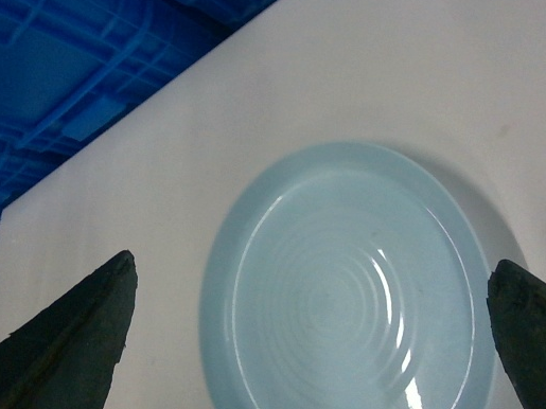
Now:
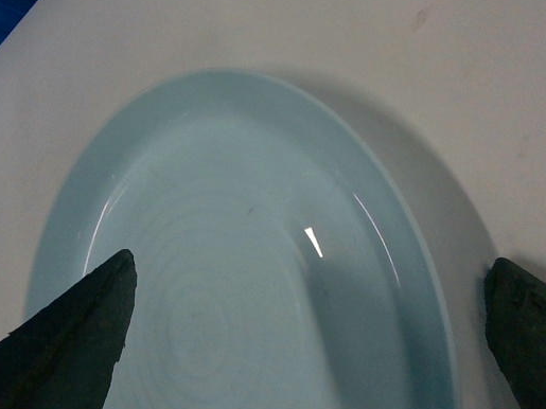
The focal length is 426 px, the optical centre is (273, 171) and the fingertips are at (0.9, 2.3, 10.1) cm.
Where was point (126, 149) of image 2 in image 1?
[286, 180]
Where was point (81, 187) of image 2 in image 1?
[251, 199]
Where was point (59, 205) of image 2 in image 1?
[235, 208]
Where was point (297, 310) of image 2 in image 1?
[401, 304]
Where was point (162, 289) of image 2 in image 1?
[305, 275]
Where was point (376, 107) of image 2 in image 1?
[468, 182]
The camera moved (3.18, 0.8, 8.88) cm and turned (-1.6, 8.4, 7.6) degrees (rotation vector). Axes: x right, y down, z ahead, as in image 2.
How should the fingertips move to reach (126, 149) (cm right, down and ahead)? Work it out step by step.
Same point in image 1: (286, 180)
Lens distortion: small
Corrected for the turn = (286, 180) rotated by (1.6, -8.4, -7.6) degrees = (224, 170)
Disparity in x = 224 - 126 = 98 px
Pixels from centre = 224 - 273 = -49 px
Depth = (focal length * move right - pixels from centre * move ahead) / disparity = (426 * 3.18 - (-49) * 8.88) / 98 = (1354.68 - (-435.12)) / 98 = 1789.8 / 98 = 18.3 cm
Right of the camera = (x - centre x) * depth / focal length = (126 - 273) * 18.3 / 426 = -6.3 cm
Down from the camera = (y - centre y) * depth / focal length = (149 - 171) * 18.3 / 426 = -0.9 cm
From the fingertips = (right, down, depth) - fingertips = (-6.3, -0.9, 18.3) - (0.9, 2.3, 10.1) = (-7.2, -3.2, 8.2) cm
Between the fingers? no
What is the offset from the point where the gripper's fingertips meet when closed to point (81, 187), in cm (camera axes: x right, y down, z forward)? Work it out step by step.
Same point in image 1: (251, 199)
Lens distortion: small
Corrected for the turn = (251, 199) rotated by (1.6, -8.4, -7.6) degrees = (191, 194)
Disparity in x = 191 - 81 = 110 px
Pixels from centre = 191 - 273 = -82 px
Depth = (focal length * move right - pixels from centre * move ahead) / disparity = (426 * 3.18 - (-82) * 8.88) / 110 = (1354.68 - (-728.16)) / 110 = 2082.84 / 110 = 18.9 cm
Right of the camera = (x - centre x) * depth / focal length = (81 - 273) * 18.9 / 426 = -8.5 cm
Down from the camera = (y - centre y) * depth / focal length = (187 - 171) * 18.9 / 426 = 0.7 cm
From the fingertips = (right, down, depth) - fingertips = (-8.5, 0.7, 18.9) - (0.9, 2.3, 10.1) = (-9.4, -1.6, 8.8) cm
Between the fingers? no
